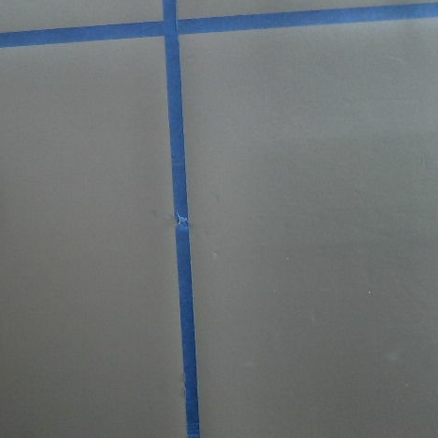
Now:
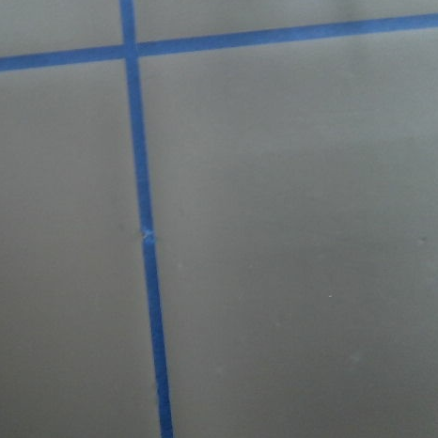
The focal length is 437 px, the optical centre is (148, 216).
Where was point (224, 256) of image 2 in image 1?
[260, 246]
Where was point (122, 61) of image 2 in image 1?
[161, 38]
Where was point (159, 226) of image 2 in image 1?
[194, 213]
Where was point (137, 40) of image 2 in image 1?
[178, 17]
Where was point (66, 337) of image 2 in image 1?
[93, 325]
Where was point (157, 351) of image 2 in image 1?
[186, 343]
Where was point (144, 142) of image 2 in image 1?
[181, 124]
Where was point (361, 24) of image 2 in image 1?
[415, 8]
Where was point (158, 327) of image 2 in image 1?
[188, 317]
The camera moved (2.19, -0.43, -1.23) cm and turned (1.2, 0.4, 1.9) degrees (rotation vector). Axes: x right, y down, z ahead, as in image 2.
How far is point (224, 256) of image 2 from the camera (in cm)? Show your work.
Match in image 1: (260, 246)
Lens distortion: small
Corrected for the turn = (260, 246) rotated by (-1.2, -0.4, -1.9) degrees = (258, 251)
Parallax in x = 258 - 224 = 34 px
Pixels from centre = 258 - 148 = 110 px
Depth = (focal length × move right - pixels from centre × move ahead) / parallax = (437 × 2.19 - 110 × (-1.23)) / 34 = (957.03 - (-135.3)) / 34 = 1092.33 / 34 = 32.1 cm
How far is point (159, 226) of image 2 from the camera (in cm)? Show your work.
Match in image 1: (194, 213)
Lens distortion: small
Corrected for the turn = (194, 213) rotated by (-1.2, -0.4, -1.9) degrees = (191, 221)
Parallax in x = 191 - 159 = 32 px
Pixels from centre = 191 - 148 = 43 px
Depth = (focal length × move right - pixels from centre × move ahead) / parallax = (437 × 2.19 - 43 × (-1.23)) / 32 = (957.03 - (-52.89)) / 32 = 1009.92 / 32 = 31.6 cm
